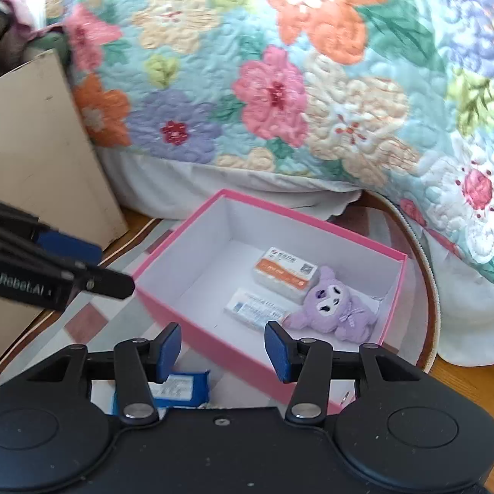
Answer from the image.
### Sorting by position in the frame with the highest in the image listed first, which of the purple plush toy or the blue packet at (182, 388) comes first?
the purple plush toy

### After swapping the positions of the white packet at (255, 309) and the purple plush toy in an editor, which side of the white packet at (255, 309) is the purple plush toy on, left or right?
left

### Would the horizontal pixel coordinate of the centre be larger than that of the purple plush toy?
no

